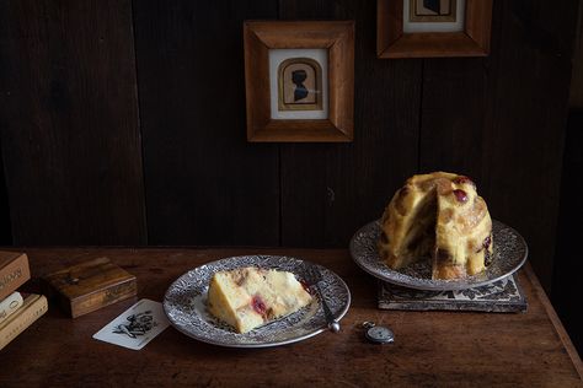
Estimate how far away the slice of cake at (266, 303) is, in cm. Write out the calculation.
Edge pixels: (207, 299), (312, 299)
Physical size ≈ 16.7 cm
Apparent size = 312 − 207 = 105 px
Focal length ≈ 720 px
Distance = focal length × physical size / apparent size = 720 × 16.7 / 105 = 114.5 cm
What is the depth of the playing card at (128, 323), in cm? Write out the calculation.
Edge pixels: (108, 343), (161, 303)
Physical size ≈ 10.6 cm
Apparent size = √((161 − 108)² + (343 − 303)²) = 66 px
Distance = focal length × physical size / apparent size = 720 × 10.6 / 66 = 115.6 cm
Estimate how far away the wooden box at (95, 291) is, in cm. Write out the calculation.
Edge pixels: (56, 302), (135, 276)
Physical size ≈ 14.1 cm
Apparent size = √((135 − 56)² + (302 − 276)²) = 83 px
Distance = focal length × physical size / apparent size = 720 × 14.1 / 83 = 122.3 cm
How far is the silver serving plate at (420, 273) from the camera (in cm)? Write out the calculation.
Edge pixels: (349, 251), (528, 253)
Physical size ≈ 30.7 cm
Apparent size = √((528 − 349)² + (253 − 251)²) = 179 px
Distance = focal length × physical size / apparent size = 720 × 30.7 / 179 = 123.5 cm
